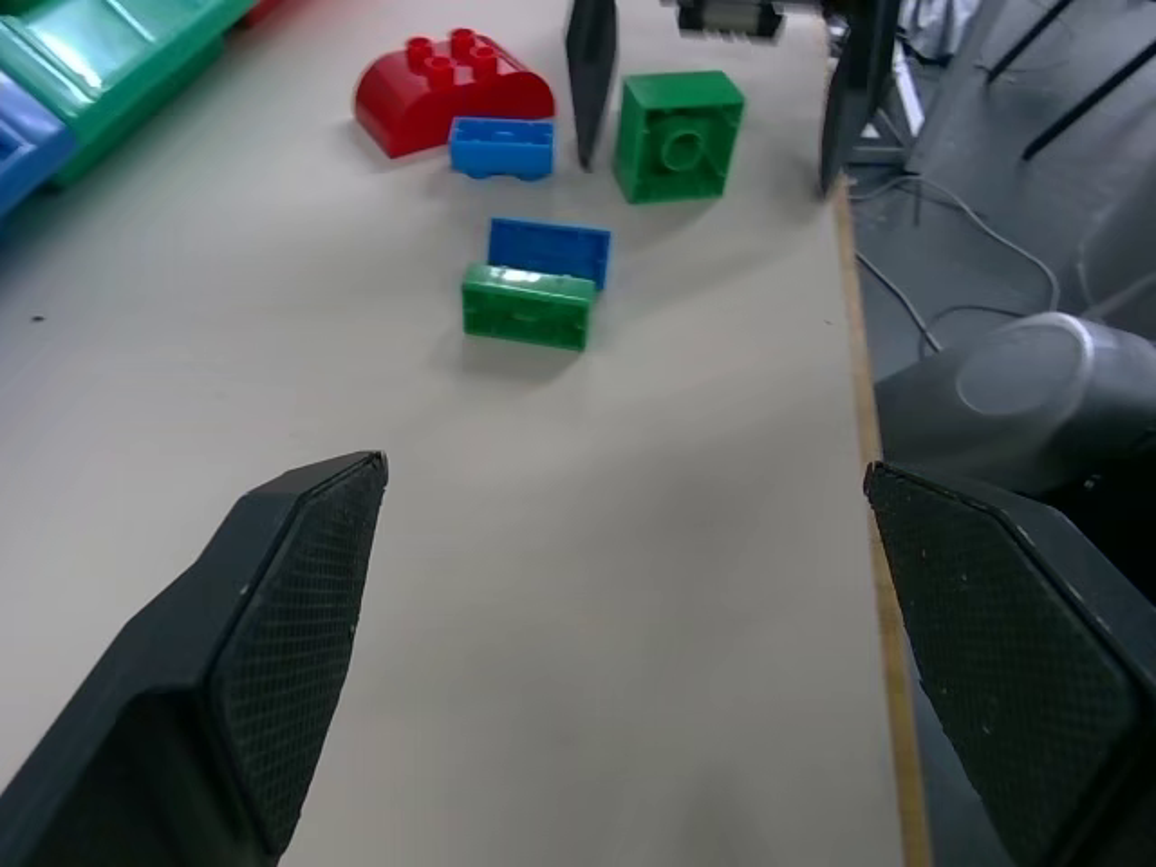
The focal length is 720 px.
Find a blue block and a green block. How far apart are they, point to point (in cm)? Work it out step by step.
Blue block: at (488, 145), depth ≈ 21.8 cm
Green block: at (680, 118), depth ≈ 20.5 cm
Offset across the image ≈ 5.7 cm
Depth offset = 21.8 − 20.5 = 1.3 cm
Straight-line distance = √(offset across the image² + depth offset²) = √(5.7² + 1.3²) = 5.8 cm
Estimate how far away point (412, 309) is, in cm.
18.6
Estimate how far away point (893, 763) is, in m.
0.121
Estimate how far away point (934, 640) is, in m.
0.084
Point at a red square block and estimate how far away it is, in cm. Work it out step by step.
Position in the image: (423, 85)
Edges: (354, 110), (522, 66)
Size in pixels = √((522 − 354)² + (110 − 66)²) = 174 px
True size ≈ 5.8 cm
Distance = focal length × true size ÷ size in pixels = 720 × 5.8 ÷ 174 = 24.0 cm
